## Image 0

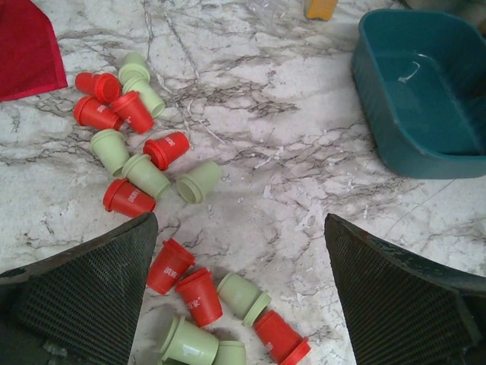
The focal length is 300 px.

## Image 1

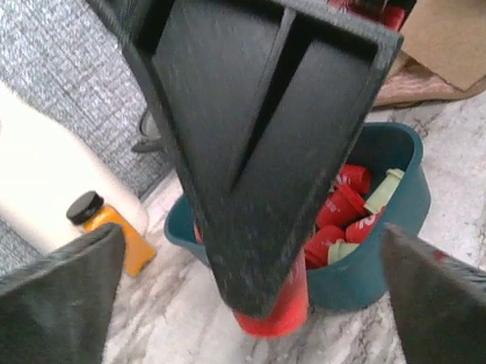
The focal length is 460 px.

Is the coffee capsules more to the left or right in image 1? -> right
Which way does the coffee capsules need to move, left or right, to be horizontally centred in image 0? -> right
